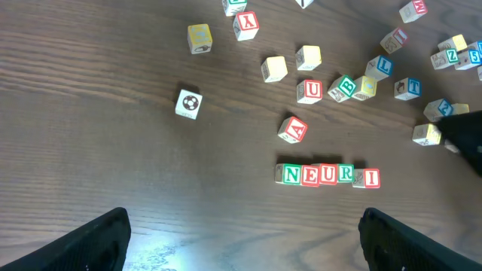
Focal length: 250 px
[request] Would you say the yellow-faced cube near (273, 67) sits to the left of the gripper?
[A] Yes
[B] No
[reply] [B]
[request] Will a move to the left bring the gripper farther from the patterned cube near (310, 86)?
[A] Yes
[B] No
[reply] [A]
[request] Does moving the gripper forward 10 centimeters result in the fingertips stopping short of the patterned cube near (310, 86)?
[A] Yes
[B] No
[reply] [A]
